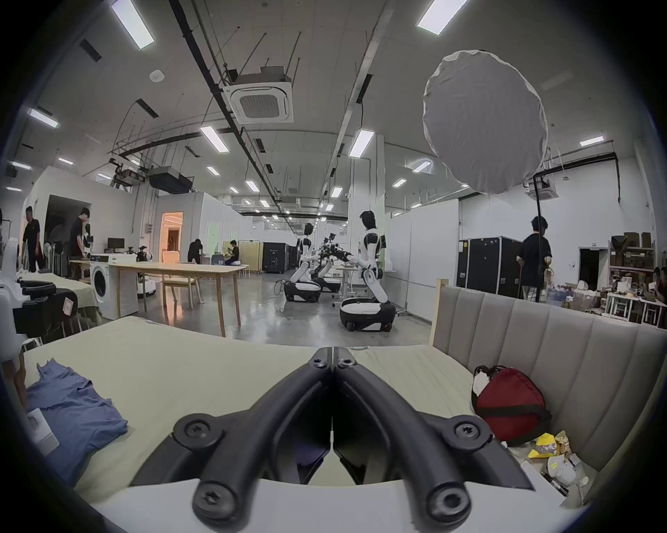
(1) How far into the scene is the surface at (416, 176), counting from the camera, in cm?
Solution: 759.2
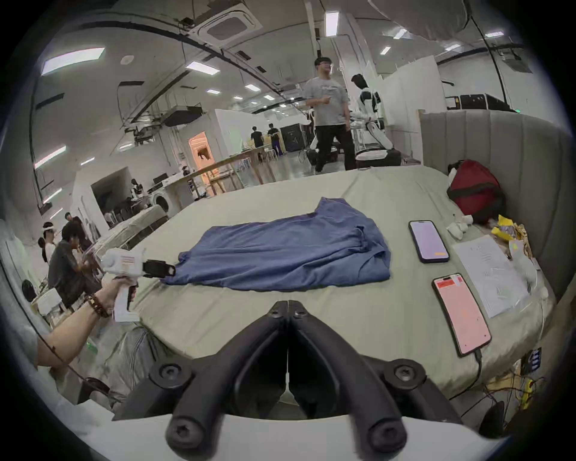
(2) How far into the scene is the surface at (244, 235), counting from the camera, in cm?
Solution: 59.0
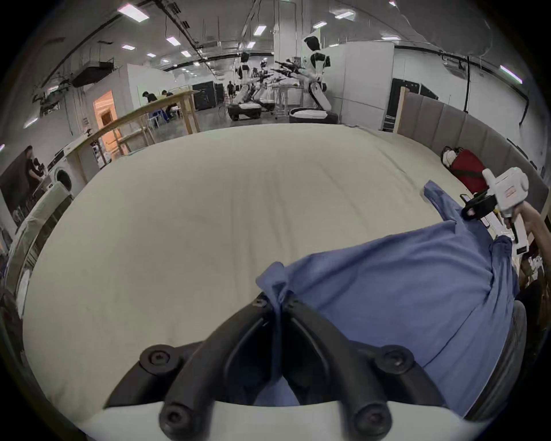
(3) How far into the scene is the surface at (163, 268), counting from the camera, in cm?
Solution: 17.3
